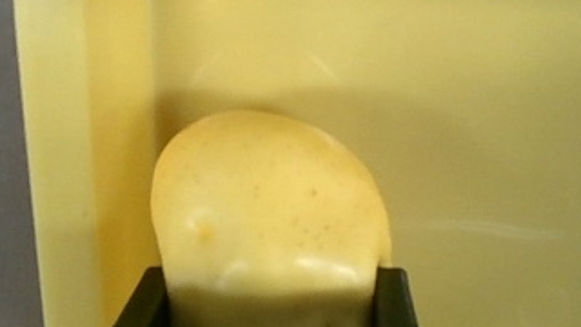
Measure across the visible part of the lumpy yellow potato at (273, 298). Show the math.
Physical size ≈ 4.2 cm
Endpoints: (173, 307), (373, 290)
Size in pixels = sqrt((373 - 173)^2 + (307 - 290)^2) = 201 px
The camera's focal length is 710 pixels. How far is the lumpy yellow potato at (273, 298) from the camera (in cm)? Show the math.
Depth = focal length * physical size / size in pixels = 710 * 4.2 / 201 = 14.8 cm
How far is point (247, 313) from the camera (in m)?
0.14
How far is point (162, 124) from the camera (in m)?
0.19
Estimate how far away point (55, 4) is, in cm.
16.3
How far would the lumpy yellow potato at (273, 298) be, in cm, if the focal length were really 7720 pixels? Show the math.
Depth = focal length * physical size / size in pixels = 7720 * 4.2 / 201 = 161.3 cm
